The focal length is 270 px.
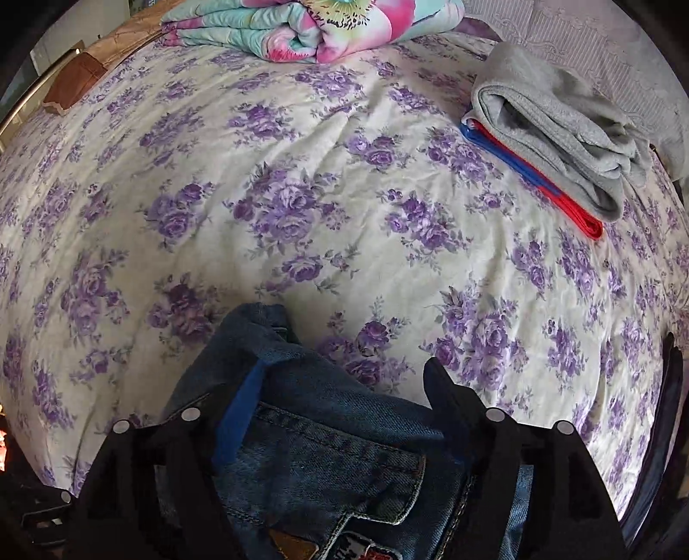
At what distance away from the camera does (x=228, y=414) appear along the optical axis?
71 millimetres

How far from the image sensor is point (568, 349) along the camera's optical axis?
159 millimetres

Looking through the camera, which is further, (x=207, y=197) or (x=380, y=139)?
(x=380, y=139)

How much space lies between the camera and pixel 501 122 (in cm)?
17.9

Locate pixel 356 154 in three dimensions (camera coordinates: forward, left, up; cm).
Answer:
(18.8, -0.8, 10.9)

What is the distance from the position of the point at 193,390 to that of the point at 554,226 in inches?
12.13

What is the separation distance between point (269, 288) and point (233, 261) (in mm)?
30

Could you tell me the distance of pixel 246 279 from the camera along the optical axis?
15.1cm

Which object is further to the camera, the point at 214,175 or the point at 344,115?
the point at 344,115

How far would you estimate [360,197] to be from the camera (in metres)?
0.174

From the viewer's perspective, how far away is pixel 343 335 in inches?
5.86

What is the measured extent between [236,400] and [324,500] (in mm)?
60

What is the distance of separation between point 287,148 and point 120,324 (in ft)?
0.572

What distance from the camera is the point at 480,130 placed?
0.208m

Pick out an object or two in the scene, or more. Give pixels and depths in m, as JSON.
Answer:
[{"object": "pants", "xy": [327, 456], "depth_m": 0.098}]

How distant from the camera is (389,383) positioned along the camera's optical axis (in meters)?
0.143

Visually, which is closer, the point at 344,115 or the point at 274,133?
the point at 274,133

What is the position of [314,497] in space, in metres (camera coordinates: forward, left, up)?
(0.089, 0.014, -0.087)
